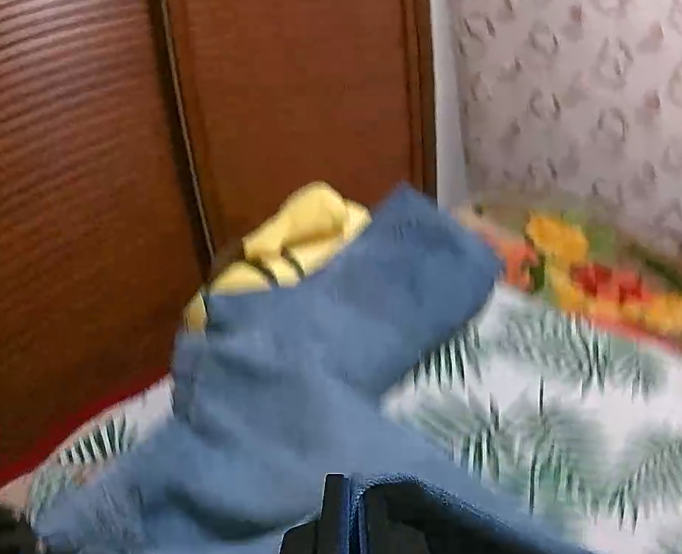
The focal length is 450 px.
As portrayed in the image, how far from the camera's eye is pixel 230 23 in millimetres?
796

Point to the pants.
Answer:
(295, 372)

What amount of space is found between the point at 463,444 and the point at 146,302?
70.3cm

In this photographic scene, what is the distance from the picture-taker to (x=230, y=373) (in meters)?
0.327

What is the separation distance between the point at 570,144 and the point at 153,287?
1.706 meters

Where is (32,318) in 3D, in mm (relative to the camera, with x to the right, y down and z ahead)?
(-532, 42, 679)

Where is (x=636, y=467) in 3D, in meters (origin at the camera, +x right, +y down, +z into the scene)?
(0.240, 0.141, 0.298)

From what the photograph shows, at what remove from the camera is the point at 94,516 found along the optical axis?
0.229 metres

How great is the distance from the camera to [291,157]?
100.9cm

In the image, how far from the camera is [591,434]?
0.334 metres

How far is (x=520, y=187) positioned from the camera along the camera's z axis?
6.639ft

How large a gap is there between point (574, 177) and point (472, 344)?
1.691 meters

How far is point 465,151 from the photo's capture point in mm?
2170

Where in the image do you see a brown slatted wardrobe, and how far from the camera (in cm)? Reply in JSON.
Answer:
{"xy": [23, 130], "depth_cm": 59.6}

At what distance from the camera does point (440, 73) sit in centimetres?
202.8

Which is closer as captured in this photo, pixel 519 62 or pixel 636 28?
pixel 636 28

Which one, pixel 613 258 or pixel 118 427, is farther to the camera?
pixel 613 258

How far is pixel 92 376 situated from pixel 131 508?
64.9 cm

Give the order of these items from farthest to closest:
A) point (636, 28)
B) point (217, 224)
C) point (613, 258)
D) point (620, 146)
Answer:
point (620, 146), point (636, 28), point (613, 258), point (217, 224)
